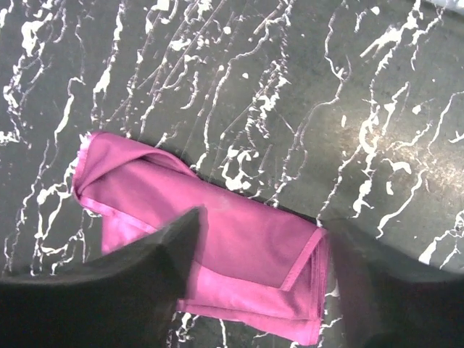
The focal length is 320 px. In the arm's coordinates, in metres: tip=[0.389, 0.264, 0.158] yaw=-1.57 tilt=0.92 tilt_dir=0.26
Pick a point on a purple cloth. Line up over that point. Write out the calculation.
Purple cloth: pixel (257, 283)
Going straight down, the gripper lands at: (316, 197)
Error right in the image ≈ -0.050 m
Error up in the image ≈ -0.076 m
Image right, in the arm's axes = (cos(yaw), sin(yaw)) = (cos(-1.57), sin(-1.57)) = (0.001, -1.000)
Image up, in the arm's axes = (-sin(yaw), cos(yaw)) = (1.000, 0.001)
Move = error right · image right + error up · image up = -0.050 · (0.001, -1.000) + (-0.076) · (1.000, 0.001) = (-0.076, 0.050) m
Target = tip + move = (0.389, 0.264) + (-0.076, 0.050) = (0.313, 0.314) m
Length of the move = √((-0.076)² + 0.050²) = 0.091 m
Lined up already (within 0.02 m)? 0.091 ≥ 0.02, so no
